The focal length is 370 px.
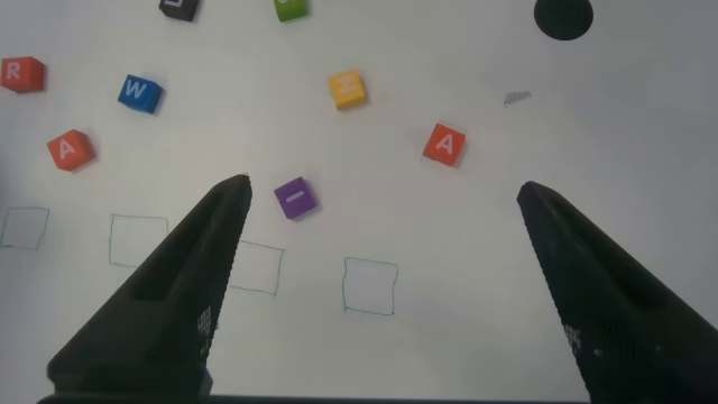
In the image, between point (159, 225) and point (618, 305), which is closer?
point (618, 305)

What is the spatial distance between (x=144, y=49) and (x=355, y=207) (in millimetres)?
277

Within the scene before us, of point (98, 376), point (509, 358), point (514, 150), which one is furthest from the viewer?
point (514, 150)

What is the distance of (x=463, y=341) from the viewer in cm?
33.4

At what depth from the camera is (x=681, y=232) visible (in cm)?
33.9

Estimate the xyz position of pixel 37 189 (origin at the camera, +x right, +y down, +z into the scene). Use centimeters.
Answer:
(-32.3, -1.7, 36.6)

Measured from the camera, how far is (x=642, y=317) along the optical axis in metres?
0.072

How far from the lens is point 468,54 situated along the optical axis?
0.367 metres

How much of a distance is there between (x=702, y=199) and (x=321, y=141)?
36.8 centimetres

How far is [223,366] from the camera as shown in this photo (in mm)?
337

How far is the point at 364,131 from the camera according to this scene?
1.183 ft

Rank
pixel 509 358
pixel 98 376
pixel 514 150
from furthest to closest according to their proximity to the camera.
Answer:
pixel 514 150
pixel 509 358
pixel 98 376

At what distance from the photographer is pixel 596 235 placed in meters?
0.091

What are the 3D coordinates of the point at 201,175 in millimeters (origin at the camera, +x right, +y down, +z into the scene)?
(-153, -30, 360)

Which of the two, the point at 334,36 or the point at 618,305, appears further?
the point at 334,36

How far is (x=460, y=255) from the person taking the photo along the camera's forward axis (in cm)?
34.4

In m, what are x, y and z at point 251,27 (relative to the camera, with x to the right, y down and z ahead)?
(-0.109, -0.186, 0.377)

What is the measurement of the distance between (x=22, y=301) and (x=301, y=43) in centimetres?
37.5

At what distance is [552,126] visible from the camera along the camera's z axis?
1.167 ft

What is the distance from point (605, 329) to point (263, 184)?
31.7 cm

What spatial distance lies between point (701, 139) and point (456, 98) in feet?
0.786

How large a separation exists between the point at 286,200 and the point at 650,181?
0.347m

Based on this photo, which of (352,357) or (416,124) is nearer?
(352,357)
